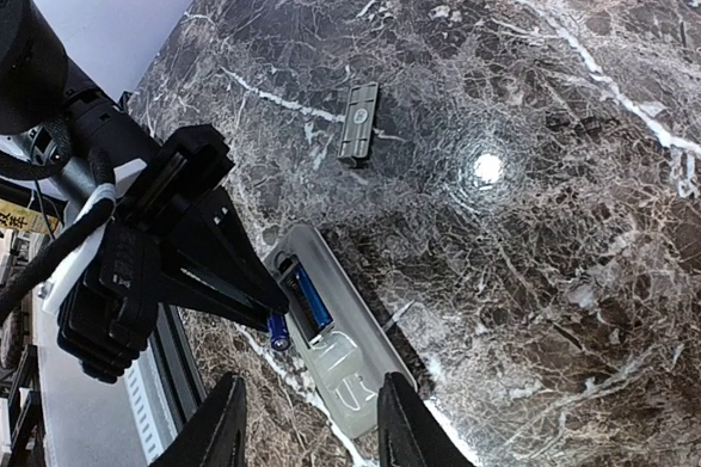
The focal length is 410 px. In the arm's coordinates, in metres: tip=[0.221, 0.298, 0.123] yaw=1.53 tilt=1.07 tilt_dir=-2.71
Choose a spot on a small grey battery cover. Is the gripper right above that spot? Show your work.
Small grey battery cover: at (362, 99)
Going straight down, the gripper lands at: (469, 371)
Gap right in the image: about -0.050 m
Gap up in the image: about 0.179 m
Image right, in the arm's axes = (cos(yaw), sin(yaw)) = (cos(1.53), sin(1.53)) = (0.041, 0.999)
Image up, in the arm's axes = (-sin(yaw), cos(yaw)) = (-0.999, 0.041)
Move = gap right * image right + gap up * image up = -0.050 * (0.041, 0.999) + 0.179 * (-0.999, 0.041) = (-0.181, -0.043) m
New position = tip + move = (0.221, 0.298) + (-0.181, -0.043) = (0.040, 0.255) m
Length of the move = sqrt((-0.181)^2 + (-0.043)^2) = 0.186 m
Lined up (within 0.02 m)? 0.186 >= 0.02, so no
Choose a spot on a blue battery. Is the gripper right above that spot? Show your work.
Blue battery: at (277, 323)
Going straight down, the gripper lands at: (469, 371)
Gap right in the image: about -0.085 m
Gap up in the image: about 0.030 m
Image right, in the arm's axes = (cos(yaw), sin(yaw)) = (cos(1.53), sin(1.53)) = (0.041, 0.999)
Image up, in the arm's axes = (-sin(yaw), cos(yaw)) = (-0.999, 0.041)
Move = gap right * image right + gap up * image up = -0.085 * (0.041, 0.999) + 0.030 * (-0.999, 0.041) = (-0.033, -0.084) m
New position = tip + move = (0.221, 0.298) + (-0.033, -0.084) = (0.188, 0.214) m
Length of the move = sqrt((-0.033)^2 + (-0.084)^2) = 0.090 m
Lined up (within 0.02 m)? 0.090 >= 0.02, so no
